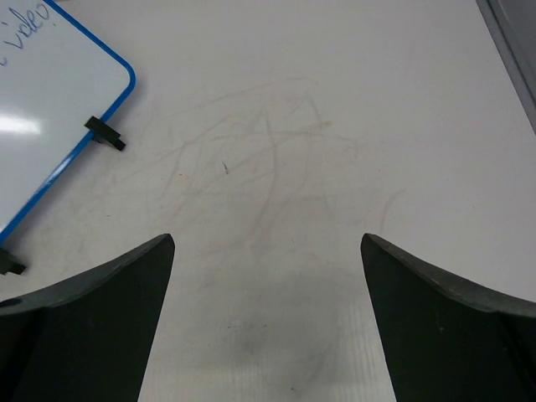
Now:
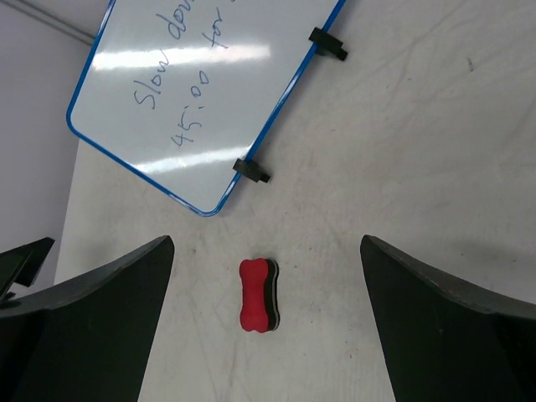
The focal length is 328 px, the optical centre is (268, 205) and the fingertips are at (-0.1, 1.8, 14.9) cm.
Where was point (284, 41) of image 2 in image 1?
[57, 121]
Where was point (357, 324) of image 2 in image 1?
out of view
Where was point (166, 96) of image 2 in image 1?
out of view
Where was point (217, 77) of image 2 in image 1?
out of view
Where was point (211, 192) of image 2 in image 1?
out of view
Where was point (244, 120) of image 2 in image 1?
out of view
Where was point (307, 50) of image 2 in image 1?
[83, 135]
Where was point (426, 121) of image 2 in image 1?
[195, 211]
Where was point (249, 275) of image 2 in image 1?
out of view
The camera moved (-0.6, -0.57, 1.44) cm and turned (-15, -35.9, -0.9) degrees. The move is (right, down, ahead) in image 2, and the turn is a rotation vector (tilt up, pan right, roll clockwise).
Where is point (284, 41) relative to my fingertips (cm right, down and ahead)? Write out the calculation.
Same point in image 1: (57, 121)
Lens distortion: small
With the camera's turn undone = (57, 121) rotated by (15, 35.9, 0.9) degrees = (281, 40)
Shift in x = 281 - 284 = -3 px, too small to triangulate
Depth by eye ≈ 32.1 cm
Right of the camera ≈ 1.5 cm
Down from the camera ≈ -16.2 cm
Offset = (right, down, depth) - fingertips = (1.5, -16.2, 32.1) - (-0.1, 1.8, 14.9) = (1.6, -18.0, 17.2) cm
If I closed now, would that point be between the fingertips? no
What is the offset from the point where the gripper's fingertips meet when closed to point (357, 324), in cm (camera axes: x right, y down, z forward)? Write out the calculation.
Same point in image 1: out of view, so can't triangulate
Depth by eye ≈ 27.2 cm
Right of the camera = (x - centre x) × depth / focal length = (357 - 268) × 27.2 / 328 = 7.4 cm
Down from the camera = (y - centre y) × depth / focal length = (324 - 205) × 27.2 / 328 = 9.9 cm
Offset = (right, down, depth) - fingertips = (7.4, 9.9, 27.2) - (-0.1, 1.8, 14.9) = (7.5, 8.1, 12.3) cm
If I closed now, would that point be between the fingertips? no
